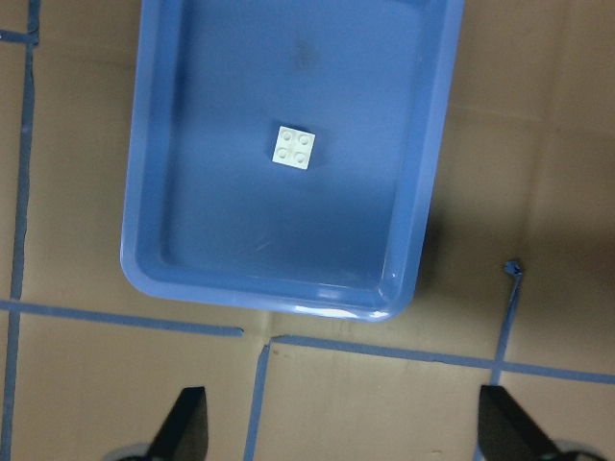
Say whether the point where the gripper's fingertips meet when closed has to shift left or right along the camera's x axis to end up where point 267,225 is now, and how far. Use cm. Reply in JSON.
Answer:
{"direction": "left", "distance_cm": 5.5}

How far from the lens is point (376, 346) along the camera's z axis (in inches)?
17.80

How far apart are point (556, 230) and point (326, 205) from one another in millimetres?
237

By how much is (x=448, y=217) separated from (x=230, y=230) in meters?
0.216

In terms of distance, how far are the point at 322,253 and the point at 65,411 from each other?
301 millimetres

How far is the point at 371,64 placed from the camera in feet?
1.380

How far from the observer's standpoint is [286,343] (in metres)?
0.447

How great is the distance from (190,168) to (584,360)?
1.482 ft

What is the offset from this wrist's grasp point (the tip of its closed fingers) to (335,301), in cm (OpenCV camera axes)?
(1.1, 1.0, 26.3)

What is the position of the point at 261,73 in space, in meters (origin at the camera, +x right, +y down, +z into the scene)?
(-0.047, -0.146, 0.415)

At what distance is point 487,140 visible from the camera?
0.436 meters

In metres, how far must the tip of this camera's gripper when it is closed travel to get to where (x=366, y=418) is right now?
0.334

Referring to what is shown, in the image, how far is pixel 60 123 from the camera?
410mm

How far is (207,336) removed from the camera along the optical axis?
17.38 inches

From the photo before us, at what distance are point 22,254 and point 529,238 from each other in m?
0.497

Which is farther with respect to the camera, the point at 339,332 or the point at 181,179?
the point at 339,332

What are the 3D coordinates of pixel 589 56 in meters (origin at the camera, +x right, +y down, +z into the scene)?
(0.272, -0.170, 0.433)

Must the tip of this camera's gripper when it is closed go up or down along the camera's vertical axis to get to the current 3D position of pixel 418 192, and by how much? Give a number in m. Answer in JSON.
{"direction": "up", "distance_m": 0.093}

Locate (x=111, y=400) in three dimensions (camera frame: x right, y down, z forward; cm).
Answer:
(-19.9, 17.1, 44.3)

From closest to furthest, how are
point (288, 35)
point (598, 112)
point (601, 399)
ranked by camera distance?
point (288, 35)
point (598, 112)
point (601, 399)

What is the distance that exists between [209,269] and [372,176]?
7.22 inches

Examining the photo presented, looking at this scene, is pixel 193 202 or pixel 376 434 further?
pixel 376 434

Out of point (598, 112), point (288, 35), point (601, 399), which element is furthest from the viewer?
point (601, 399)

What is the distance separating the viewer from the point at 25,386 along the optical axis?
17.17 inches

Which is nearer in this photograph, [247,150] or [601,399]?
[247,150]

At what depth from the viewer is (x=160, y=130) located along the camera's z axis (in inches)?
15.69

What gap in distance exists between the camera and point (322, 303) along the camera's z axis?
0.411 meters
